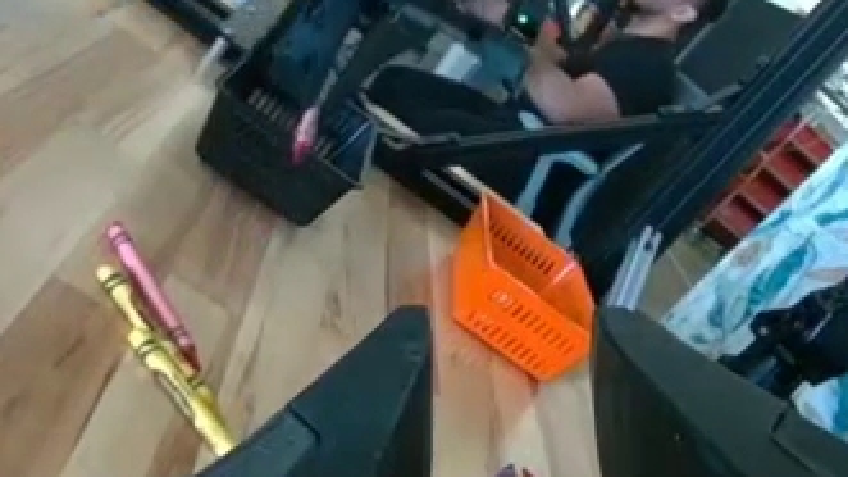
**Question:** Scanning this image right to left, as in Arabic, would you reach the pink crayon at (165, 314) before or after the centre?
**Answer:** after

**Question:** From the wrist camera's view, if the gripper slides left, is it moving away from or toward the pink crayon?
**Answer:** toward

